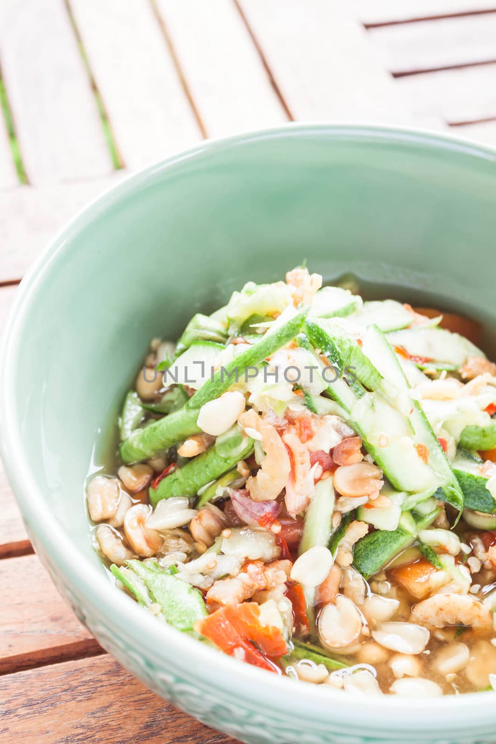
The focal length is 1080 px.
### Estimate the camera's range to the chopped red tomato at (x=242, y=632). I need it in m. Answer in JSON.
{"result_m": 0.298}

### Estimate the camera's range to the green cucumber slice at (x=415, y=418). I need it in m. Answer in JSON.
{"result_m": 0.324}

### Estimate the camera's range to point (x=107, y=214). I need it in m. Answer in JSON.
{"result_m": 0.340}

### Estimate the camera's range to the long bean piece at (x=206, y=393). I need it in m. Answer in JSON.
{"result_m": 0.323}

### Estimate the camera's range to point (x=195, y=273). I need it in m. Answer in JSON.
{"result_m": 0.378}

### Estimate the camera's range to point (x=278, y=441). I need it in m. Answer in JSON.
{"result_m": 0.308}

